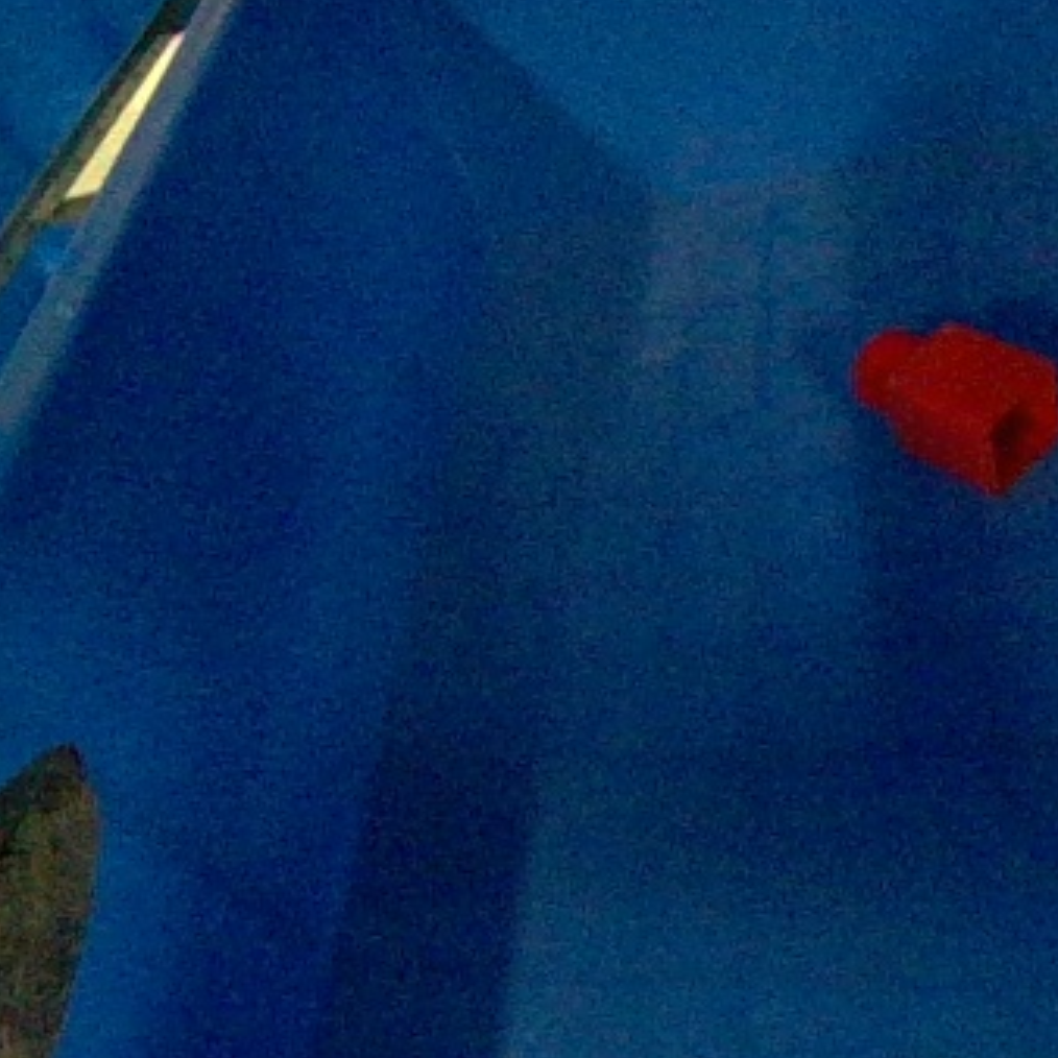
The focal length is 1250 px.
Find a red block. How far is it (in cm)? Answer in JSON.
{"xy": [962, 408], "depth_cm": 36.3}
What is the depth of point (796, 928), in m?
0.321
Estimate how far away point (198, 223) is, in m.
0.346
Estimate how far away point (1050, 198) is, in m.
0.445
